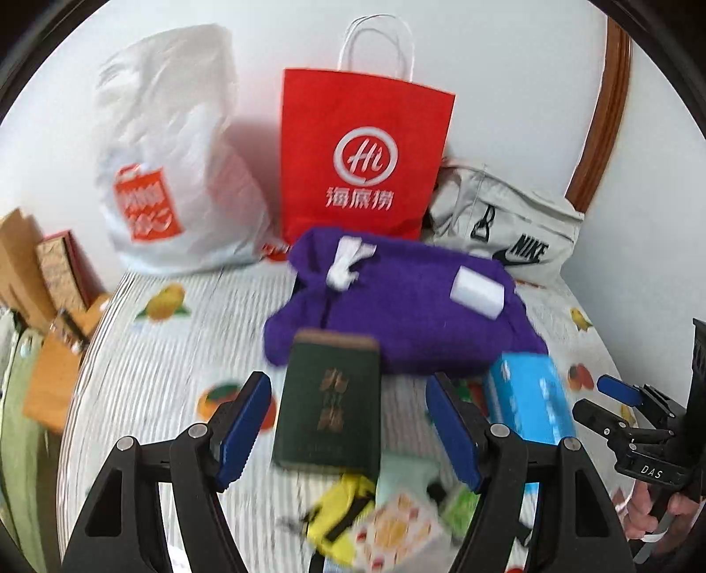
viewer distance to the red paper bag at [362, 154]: 31.9 centimeters.
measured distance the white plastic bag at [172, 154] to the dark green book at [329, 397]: 27.8 centimeters.
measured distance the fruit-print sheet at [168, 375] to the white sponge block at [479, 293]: 41.6 centimeters.
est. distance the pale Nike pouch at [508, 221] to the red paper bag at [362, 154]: 25.8 centimeters.
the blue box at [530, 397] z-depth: 22.2 centimeters.
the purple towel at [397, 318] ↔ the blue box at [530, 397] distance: 18.8 centimeters.
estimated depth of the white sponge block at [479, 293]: 35.9 centimeters.
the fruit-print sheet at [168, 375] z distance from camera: 24.5 centimeters.
